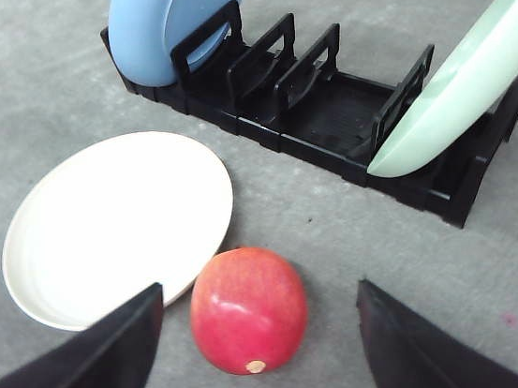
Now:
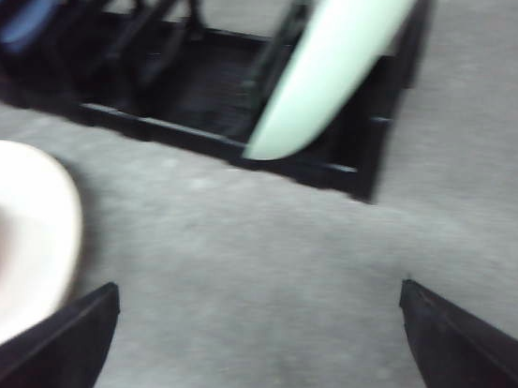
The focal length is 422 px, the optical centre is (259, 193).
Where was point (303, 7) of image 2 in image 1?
[425, 66]
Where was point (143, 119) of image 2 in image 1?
[281, 135]
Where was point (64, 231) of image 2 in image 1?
[212, 208]
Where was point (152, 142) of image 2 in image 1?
[282, 154]
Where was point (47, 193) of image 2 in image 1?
[201, 179]
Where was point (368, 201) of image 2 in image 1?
[459, 225]
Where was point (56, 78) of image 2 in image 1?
[216, 95]
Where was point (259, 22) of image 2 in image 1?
[379, 71]
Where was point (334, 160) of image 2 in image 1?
[435, 188]
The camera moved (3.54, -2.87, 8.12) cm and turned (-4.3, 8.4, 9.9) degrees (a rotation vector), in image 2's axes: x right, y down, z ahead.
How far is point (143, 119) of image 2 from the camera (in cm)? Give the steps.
Match in image 1: (281, 135)
Lens distortion: small
With the camera's turn undone = (281, 135) rotated by (4.3, -8.4, -9.9) degrees = (206, 104)
Shift in x = 206 - 143 = 63 px
Pixels from centre = 206 - 259 = -53 px
Depth = (focal length * move right - pixels from centre * move ahead) / shift = (422 * 3.54 - (-53) * 8.12) / 63 = (1493.88 - (-430.36)) / 63 = 1924.24 / 63 = 30.5 cm
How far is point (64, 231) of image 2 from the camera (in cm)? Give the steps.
Match in image 1: (212, 208)
Lens distortion: small
With the camera's turn undone = (212, 208) rotated by (4.3, -8.4, -9.9) degrees = (149, 190)
Shift in x = 149 - 64 = 85 px
Pixels from centre = 149 - 259 = -110 px
Depth = (focal length * move right - pixels from centre * move ahead) / shift = (422 * 3.54 - (-110) * 8.12) / 85 = (1493.88 - (-893.2)) / 85 = 2387.08 / 85 = 28.1 cm
